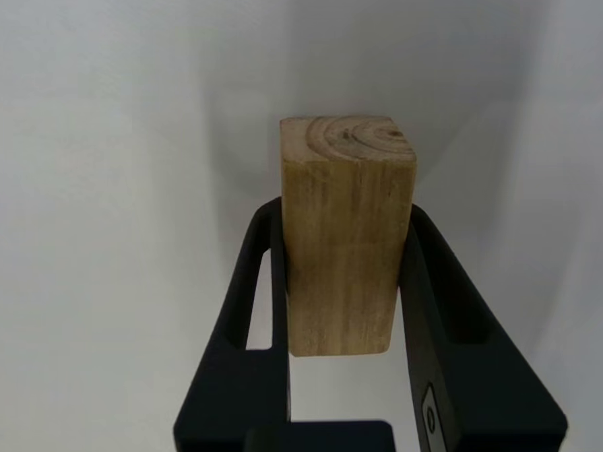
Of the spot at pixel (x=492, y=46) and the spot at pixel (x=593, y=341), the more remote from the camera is the spot at pixel (x=593, y=341).
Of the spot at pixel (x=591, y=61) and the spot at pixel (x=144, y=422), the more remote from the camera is the spot at pixel (x=144, y=422).
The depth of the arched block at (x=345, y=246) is 0.100 metres.
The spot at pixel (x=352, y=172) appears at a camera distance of 0.090 metres.
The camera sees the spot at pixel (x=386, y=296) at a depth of 0.108 metres.
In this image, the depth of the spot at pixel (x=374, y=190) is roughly 0.092 metres.
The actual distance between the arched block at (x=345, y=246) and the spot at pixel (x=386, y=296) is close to 0.019 metres.
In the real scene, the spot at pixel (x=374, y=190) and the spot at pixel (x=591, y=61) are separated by 0.067 metres, point to point.
